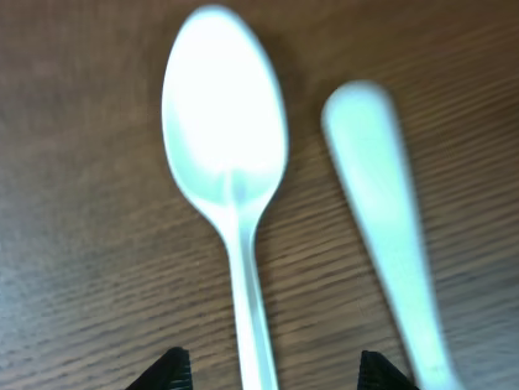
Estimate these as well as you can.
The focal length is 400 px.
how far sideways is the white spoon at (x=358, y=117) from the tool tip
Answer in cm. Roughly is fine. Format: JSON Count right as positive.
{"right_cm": 3}
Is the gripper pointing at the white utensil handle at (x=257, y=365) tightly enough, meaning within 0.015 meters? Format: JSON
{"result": false}
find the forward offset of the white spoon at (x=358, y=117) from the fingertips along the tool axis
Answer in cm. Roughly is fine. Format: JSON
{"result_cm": 6}
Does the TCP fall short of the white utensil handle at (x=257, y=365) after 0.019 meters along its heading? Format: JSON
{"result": true}
